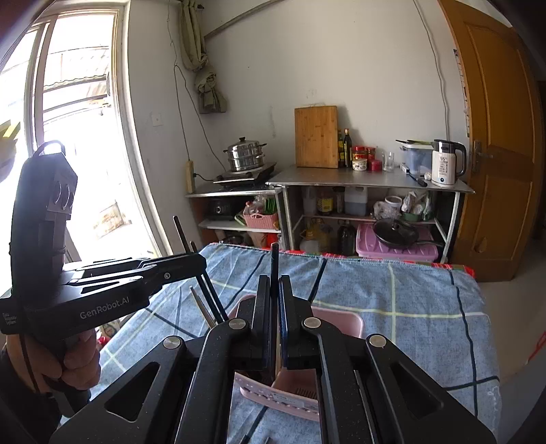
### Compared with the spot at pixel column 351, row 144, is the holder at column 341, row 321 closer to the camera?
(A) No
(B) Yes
(B)

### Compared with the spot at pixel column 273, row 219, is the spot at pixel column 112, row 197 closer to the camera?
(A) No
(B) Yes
(A)

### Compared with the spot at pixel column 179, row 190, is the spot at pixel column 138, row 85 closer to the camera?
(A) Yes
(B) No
(A)

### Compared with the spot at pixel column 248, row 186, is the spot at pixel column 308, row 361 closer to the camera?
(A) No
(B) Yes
(B)

